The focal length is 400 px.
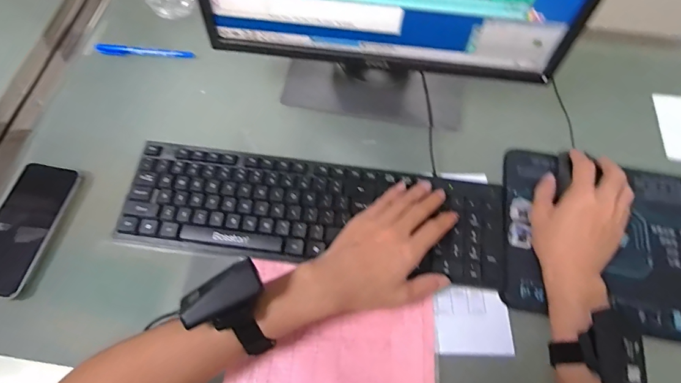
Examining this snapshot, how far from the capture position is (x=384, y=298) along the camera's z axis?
15.05 inches

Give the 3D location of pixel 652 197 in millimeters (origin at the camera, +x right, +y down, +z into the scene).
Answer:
(381, 7, 485)

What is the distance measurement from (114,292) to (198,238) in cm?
13.6

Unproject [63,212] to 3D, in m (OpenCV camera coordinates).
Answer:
(-0.324, 0.025, 0.466)

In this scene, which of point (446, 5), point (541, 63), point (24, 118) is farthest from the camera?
point (24, 118)

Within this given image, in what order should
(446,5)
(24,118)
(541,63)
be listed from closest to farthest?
(446,5)
(541,63)
(24,118)

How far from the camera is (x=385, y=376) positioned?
398 millimetres

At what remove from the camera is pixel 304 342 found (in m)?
0.41

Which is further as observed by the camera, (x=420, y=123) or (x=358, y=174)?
(x=420, y=123)

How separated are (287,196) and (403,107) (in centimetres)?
21.4

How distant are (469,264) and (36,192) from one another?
1.680 feet

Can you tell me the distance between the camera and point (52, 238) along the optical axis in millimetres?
454

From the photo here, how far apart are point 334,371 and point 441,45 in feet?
1.21

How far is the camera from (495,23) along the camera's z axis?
0.41 m

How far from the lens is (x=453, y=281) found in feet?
1.40

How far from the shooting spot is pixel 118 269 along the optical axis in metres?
0.48

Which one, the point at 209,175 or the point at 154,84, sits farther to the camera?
the point at 154,84

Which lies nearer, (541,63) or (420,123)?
(541,63)

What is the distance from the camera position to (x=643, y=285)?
1.458 feet

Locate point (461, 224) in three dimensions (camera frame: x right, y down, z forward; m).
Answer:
(0.136, 0.038, 0.448)

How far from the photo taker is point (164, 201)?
1.502ft

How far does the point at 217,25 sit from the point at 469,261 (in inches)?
15.29

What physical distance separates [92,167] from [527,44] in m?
0.55
